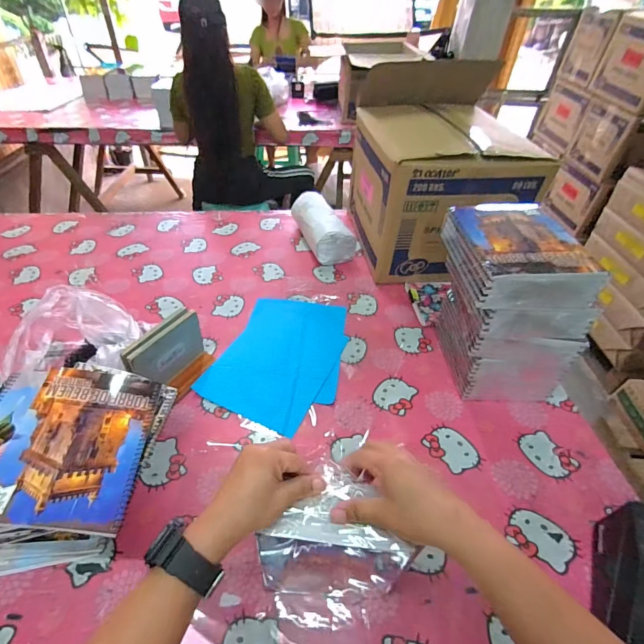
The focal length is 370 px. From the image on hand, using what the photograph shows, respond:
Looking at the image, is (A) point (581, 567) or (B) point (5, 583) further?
(A) point (581, 567)

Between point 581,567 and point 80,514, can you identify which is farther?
point 581,567

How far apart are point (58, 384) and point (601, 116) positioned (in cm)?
236.9

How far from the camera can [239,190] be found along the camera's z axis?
173.4 cm

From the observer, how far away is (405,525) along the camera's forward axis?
31.6cm

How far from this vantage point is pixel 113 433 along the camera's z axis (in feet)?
1.453

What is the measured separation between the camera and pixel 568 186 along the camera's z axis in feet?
6.761

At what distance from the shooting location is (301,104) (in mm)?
2187

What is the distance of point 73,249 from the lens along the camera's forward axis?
1.003 metres

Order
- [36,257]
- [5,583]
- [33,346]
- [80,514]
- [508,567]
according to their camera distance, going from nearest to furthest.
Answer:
[508,567] → [80,514] → [5,583] → [33,346] → [36,257]

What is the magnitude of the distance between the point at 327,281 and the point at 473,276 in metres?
0.453

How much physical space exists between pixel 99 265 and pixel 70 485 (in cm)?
74.1

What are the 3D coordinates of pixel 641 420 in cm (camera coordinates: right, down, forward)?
(116.4, 36.5, 148.2)

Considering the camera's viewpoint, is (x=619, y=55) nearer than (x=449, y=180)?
No

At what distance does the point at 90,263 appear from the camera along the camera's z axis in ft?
3.180

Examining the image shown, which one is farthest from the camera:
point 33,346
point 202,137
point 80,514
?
point 202,137

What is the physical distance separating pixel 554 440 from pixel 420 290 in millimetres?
419

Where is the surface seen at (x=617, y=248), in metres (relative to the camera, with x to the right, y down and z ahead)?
(1.295, -0.323, 1.790)

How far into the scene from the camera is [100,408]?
46.1 centimetres

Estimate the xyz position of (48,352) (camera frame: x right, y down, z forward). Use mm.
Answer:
(-550, 62, 701)

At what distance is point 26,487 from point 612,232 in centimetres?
223.7

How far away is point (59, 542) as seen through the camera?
468 mm

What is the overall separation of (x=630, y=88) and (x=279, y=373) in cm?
198.8
